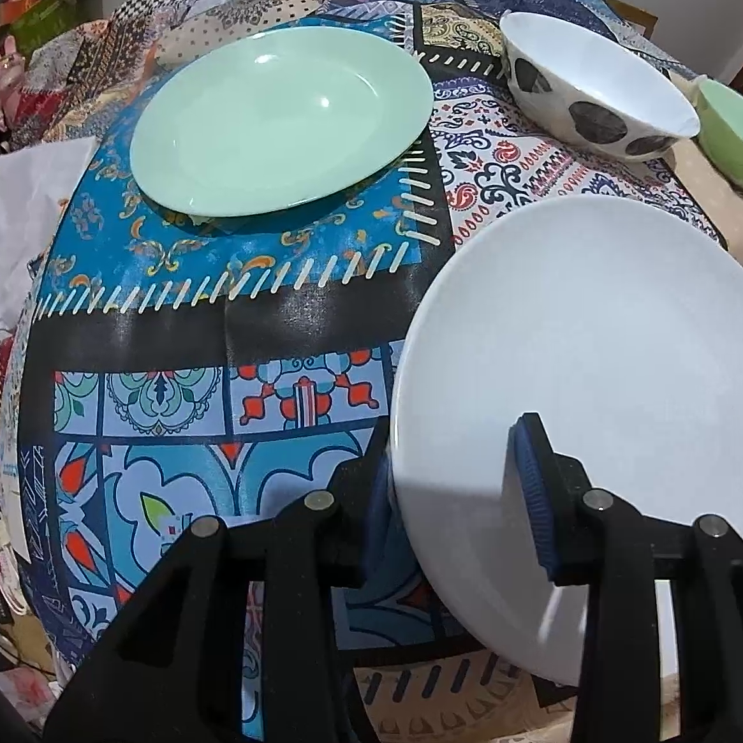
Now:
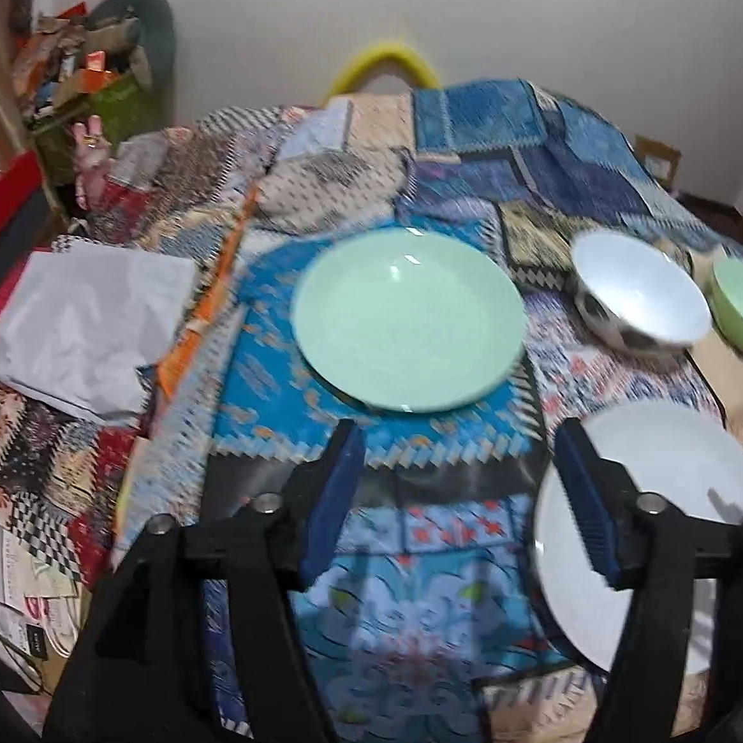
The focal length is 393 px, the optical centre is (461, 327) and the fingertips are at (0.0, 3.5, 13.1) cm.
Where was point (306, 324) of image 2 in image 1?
[145, 143]
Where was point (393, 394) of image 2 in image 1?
[230, 200]
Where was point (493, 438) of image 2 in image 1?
[363, 247]
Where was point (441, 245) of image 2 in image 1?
[326, 33]
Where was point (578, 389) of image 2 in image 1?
[505, 180]
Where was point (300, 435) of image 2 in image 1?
[117, 276]
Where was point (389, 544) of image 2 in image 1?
[211, 424]
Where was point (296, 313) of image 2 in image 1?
[136, 132]
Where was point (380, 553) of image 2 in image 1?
[199, 440]
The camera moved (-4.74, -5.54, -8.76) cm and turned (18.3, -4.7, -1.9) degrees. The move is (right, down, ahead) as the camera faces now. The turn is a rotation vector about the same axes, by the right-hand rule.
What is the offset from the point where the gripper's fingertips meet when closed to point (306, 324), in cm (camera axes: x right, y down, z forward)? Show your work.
Match in image 1: (145, 143)
Lens distortion: too large to triangulate
Estimated depth ≈ 27.8 cm
Right of the camera ≈ -11.6 cm
Down from the camera ≈ -0.2 cm
Offset = (right, down, depth) − fingertips = (-11.6, -0.2, 27.8) − (0.0, 3.5, 13.1) = (-11.6, -3.7, 14.7) cm
Would closing now pinch that exact spot? no
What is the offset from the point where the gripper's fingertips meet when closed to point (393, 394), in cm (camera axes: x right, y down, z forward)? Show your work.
Match in image 1: (230, 200)
Lens distortion: too large to triangulate
Estimated depth ≈ 25.7 cm
Right of the camera ≈ -4.6 cm
Down from the camera ≈ 4.5 cm
Offset = (right, down, depth) − fingertips = (-4.6, 4.5, 25.7) − (0.0, 3.5, 13.1) = (-4.6, 1.0, 12.6) cm
Would closing now pinch that exact spot? no
